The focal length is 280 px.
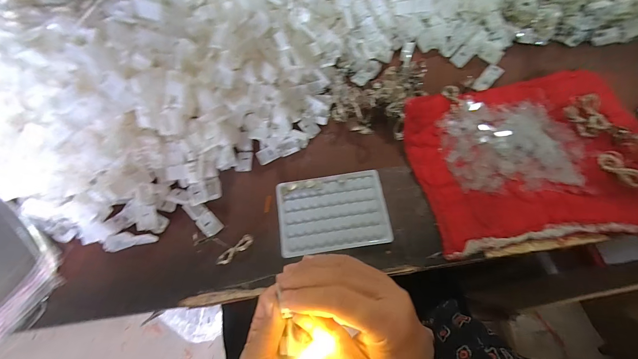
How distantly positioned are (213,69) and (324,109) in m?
0.150

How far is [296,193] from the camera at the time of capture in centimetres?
35.9

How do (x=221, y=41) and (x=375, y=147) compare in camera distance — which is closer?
(x=221, y=41)

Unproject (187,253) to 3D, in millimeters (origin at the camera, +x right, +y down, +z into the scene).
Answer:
(-158, 89, 337)

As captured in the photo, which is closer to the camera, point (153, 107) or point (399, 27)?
point (153, 107)

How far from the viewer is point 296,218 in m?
0.349

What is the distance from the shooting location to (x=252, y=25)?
13.35 inches

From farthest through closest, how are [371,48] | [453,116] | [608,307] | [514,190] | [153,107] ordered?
[608,307]
[371,48]
[453,116]
[514,190]
[153,107]

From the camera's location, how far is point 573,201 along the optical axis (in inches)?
13.07

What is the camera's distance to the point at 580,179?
0.342 meters

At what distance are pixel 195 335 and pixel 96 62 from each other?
855 mm

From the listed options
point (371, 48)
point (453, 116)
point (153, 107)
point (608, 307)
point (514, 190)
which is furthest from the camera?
point (608, 307)

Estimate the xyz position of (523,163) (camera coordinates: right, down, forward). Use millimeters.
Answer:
(259, -20, 354)

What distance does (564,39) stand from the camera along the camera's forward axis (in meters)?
0.427

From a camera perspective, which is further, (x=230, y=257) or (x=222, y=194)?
(x=222, y=194)

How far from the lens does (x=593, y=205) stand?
1.077 ft

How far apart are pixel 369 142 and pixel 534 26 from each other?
1.059 feet

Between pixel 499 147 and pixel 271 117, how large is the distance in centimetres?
30.0

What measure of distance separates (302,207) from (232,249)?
97mm

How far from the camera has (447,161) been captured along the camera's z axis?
364 millimetres

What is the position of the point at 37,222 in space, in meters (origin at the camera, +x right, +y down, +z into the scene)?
(-0.347, 0.052, 0.346)

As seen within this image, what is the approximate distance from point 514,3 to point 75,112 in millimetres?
615

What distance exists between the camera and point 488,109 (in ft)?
1.282
